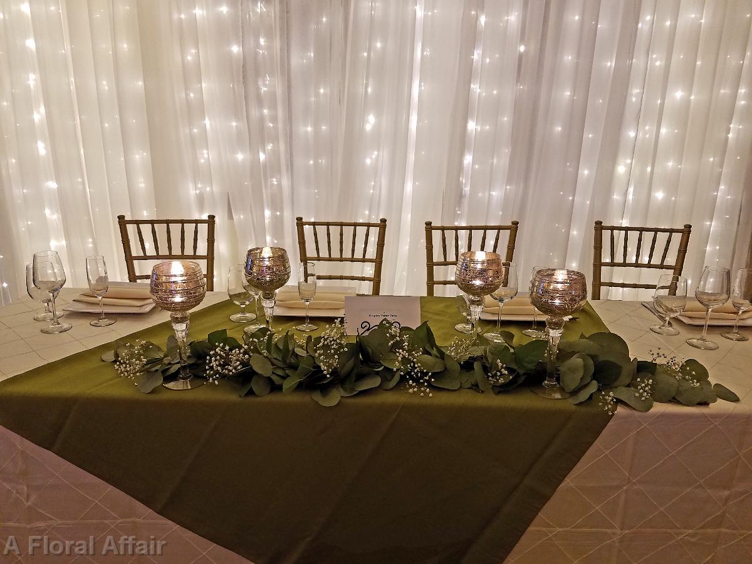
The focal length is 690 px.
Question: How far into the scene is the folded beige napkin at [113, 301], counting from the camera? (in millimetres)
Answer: 1978 millimetres or so.

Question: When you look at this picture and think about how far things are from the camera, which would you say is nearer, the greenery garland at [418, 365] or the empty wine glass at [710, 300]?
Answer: I'd say the greenery garland.

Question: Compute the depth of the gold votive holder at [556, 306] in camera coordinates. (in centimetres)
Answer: The gold votive holder at [556, 306] sits about 146.6 centimetres away.

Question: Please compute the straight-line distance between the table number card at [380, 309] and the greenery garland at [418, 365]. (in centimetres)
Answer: Looks like 25.0 centimetres.

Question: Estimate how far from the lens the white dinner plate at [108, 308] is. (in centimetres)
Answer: Around 194.6 centimetres.

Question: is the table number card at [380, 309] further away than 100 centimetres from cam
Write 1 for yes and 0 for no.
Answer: 1

